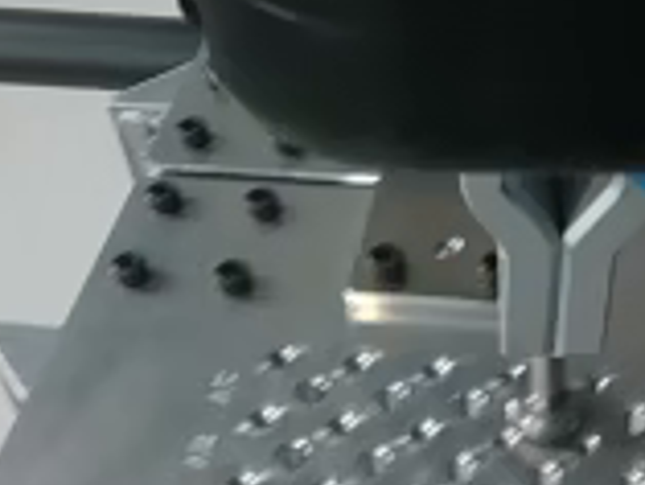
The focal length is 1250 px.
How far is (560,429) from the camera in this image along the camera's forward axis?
293 mm

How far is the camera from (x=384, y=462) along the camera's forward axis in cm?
29.7

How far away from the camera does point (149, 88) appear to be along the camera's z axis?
445 mm

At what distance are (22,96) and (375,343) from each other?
1.347 m

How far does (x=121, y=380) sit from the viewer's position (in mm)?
325

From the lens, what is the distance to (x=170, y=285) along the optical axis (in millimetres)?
349

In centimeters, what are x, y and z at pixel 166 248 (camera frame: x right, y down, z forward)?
(-4.4, 0.2, 35.9)

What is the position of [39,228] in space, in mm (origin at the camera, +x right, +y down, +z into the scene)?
(-313, -16, 1437)

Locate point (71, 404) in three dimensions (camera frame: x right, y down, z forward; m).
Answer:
(-0.062, 0.041, 0.320)

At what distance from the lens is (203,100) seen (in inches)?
16.02

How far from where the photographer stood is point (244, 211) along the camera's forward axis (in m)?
0.366

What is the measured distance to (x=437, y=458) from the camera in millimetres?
295

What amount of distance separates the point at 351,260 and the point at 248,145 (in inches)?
2.48

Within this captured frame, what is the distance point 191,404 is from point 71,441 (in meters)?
0.029

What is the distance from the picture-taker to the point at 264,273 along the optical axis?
1.137 ft

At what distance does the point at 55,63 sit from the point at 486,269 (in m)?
0.237
